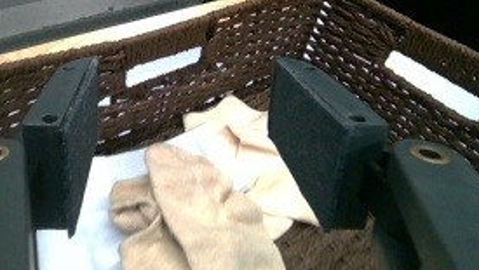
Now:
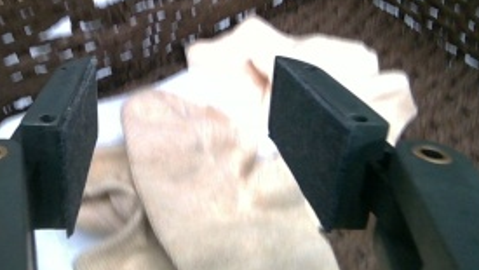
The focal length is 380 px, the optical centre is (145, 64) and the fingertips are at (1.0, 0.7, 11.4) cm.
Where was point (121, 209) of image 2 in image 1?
[147, 214]
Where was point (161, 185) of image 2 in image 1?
[171, 201]
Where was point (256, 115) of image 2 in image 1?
[232, 164]
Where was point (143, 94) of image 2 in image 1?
[158, 146]
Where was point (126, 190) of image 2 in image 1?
[150, 203]
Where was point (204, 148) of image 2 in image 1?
[197, 182]
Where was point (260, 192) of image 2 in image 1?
[232, 211]
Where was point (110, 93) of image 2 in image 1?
[132, 147]
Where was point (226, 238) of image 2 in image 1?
[210, 233]
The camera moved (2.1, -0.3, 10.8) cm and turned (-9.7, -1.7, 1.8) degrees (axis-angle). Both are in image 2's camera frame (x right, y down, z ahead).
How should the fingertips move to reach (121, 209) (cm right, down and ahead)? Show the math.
Match in image 1: (147, 214)
Lens distortion: small
Corrected for the turn = (147, 214) rotated by (9.7, 1.7, -1.8) degrees = (161, 143)
Disparity in y = 143 - 209 = -66 px
Pixels from centre = 143 - 64 = 79 px
Depth = (focal length × move down - pixels from centre × move ahead) / disparity = (380 × (-0.3) - 79 × 10.8) / (-66) = (-114 - 853.2) / (-66) = -967.2 / (-66) = 14.7 cm
Right of the camera = (x - centre x) × depth / focal length = (121 - 145) × 14.7 / 380 = -0.9 cm
Down from the camera = (y - centre y) × depth / focal length = (209 - 64) × 14.7 / 380 = 5.6 cm
Offset = (right, down, depth) - fingertips = (-0.9, 5.6, 14.7) - (1.0, 0.7, 11.4) = (-1.9, 4.9, 3.3) cm
Between the fingers? no
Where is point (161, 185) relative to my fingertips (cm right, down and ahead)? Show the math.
Match in image 1: (171, 201)
Lens distortion: small
Corrected for the turn = (171, 201) rotated by (9.7, 1.7, -1.8) degrees = (184, 131)
Disparity in y = 131 - 185 = -54 px
Pixels from centre = 131 - 64 = 67 px
Depth = (focal length × move down - pixels from centre × move ahead) / disparity = (380 × (-0.3) - 67 × 10.8) / (-54) = (-114 - 723.6) / (-54) = -837.6 / (-54) = 15.5 cm
Right of the camera = (x - centre x) × depth / focal length = (161 - 145) × 15.5 / 380 = 0.7 cm
Down from the camera = (y - centre y) × depth / focal length = (185 - 64) × 15.5 / 380 = 4.9 cm
Offset = (right, down, depth) - fingertips = (0.7, 4.9, 15.5) - (1.0, 0.7, 11.4) = (-0.3, 4.2, 4.1) cm
Between the fingers? no
